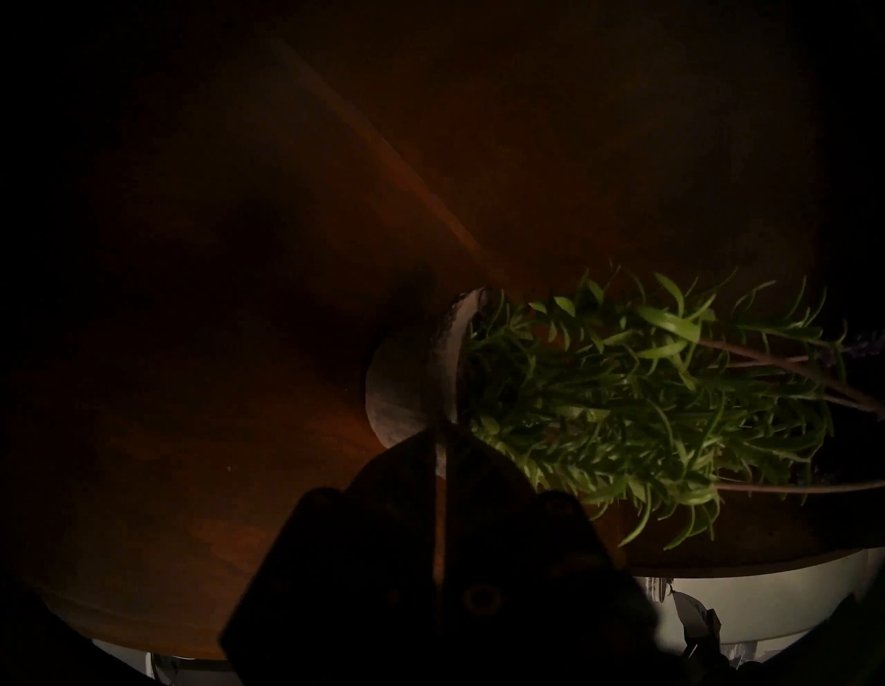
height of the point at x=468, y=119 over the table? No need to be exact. Its height is 0.06 meters.
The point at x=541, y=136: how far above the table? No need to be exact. Its height is 0.09 meters.
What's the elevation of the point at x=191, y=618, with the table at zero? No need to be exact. It's 0.00 meters up.
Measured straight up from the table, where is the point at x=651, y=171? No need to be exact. It's 0.15 meters up.
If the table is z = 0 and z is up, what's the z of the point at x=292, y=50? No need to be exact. It's 0.00 meters up.
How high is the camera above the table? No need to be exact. The camera is at 0.14 meters.
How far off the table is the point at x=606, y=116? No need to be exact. Its height is 0.13 meters.
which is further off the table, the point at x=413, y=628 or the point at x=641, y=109 It's the point at x=641, y=109.
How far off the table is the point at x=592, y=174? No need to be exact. It's 0.11 meters up.
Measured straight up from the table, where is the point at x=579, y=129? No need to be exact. Its height is 0.11 meters.
